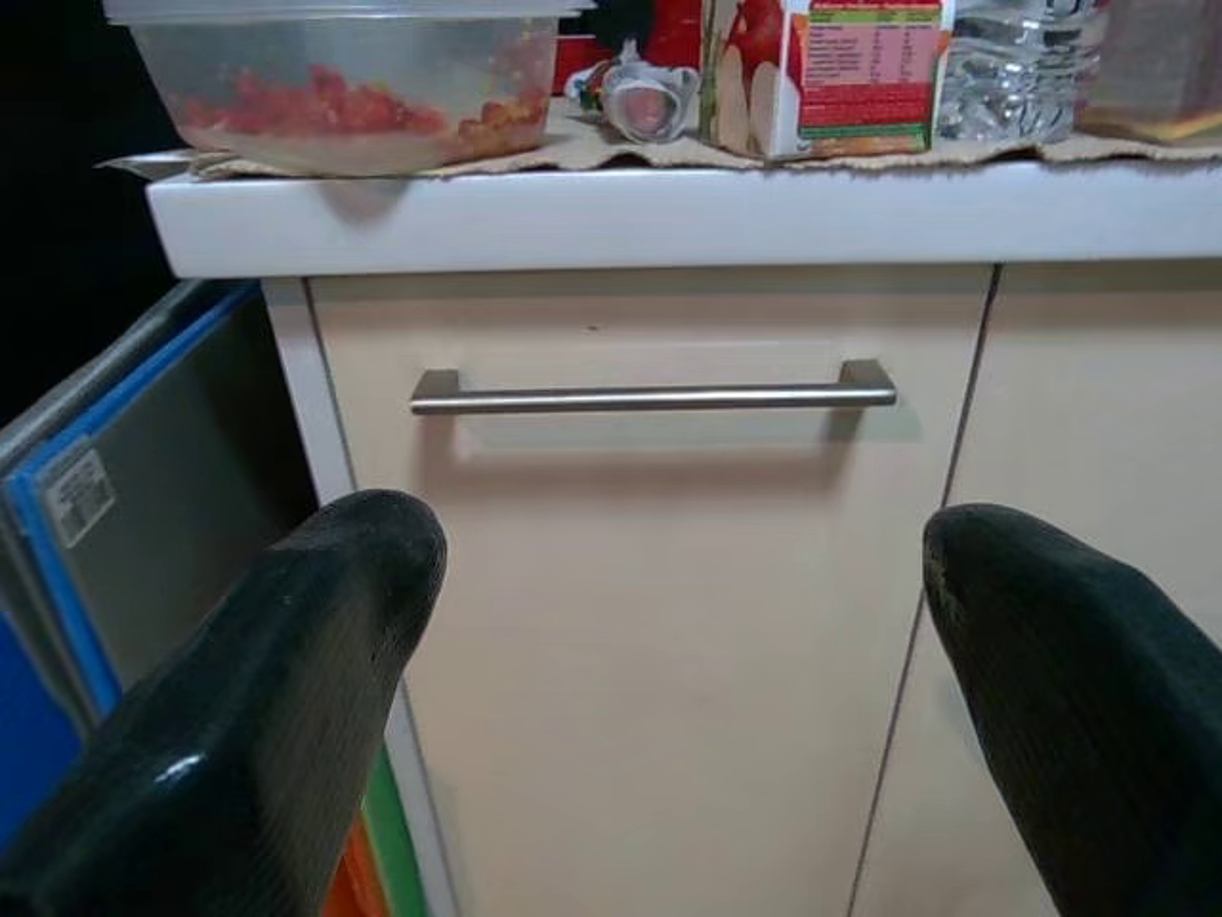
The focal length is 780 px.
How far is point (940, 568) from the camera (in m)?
0.096
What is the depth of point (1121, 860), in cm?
6.4
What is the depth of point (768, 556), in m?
0.397
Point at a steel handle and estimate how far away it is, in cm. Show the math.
Location: (650, 400)
Edges: (413, 391), (892, 383)
Size in pixels = √((892 − 413)² + (391 − 383)²) = 479 px
Actual size ≈ 20.1 cm
Depth = focal length × actual size ÷ size in pixels = 780 × 20.1 ÷ 479 = 32.7 cm
